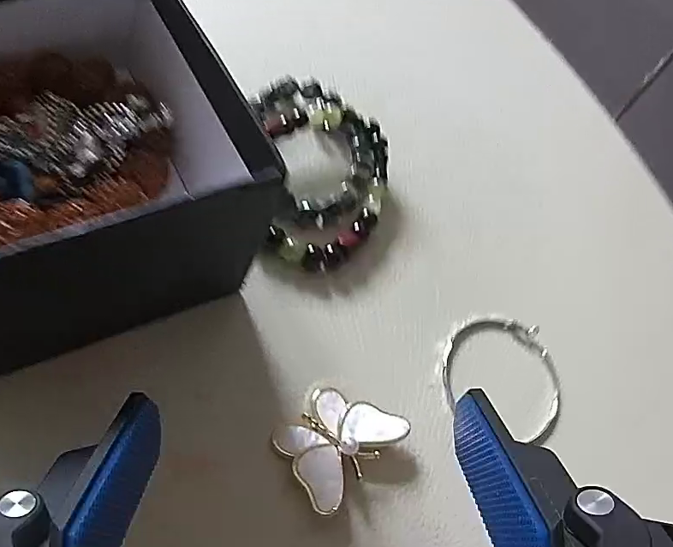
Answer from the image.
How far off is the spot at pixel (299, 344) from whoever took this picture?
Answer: 16.8 cm
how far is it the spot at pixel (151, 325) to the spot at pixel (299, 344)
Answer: 4.7 cm
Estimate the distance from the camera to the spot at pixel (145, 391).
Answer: 14.3 cm
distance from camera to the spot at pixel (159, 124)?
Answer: 16.3 cm
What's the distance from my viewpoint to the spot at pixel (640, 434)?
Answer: 19.4 cm
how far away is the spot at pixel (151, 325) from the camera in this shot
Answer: 15.3 cm
